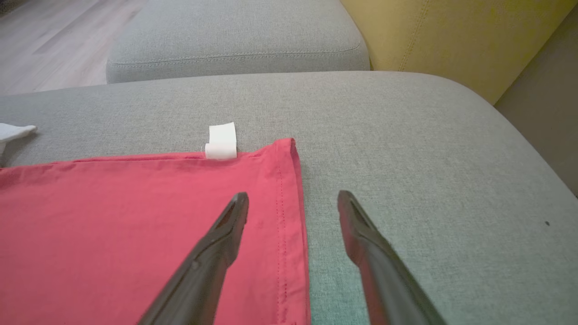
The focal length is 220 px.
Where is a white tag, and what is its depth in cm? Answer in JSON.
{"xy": [221, 140], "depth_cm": 20.8}
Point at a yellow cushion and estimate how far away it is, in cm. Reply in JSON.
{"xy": [451, 36], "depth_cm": 37.0}
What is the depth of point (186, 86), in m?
0.284
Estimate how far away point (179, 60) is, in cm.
40.5
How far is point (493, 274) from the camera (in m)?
0.149
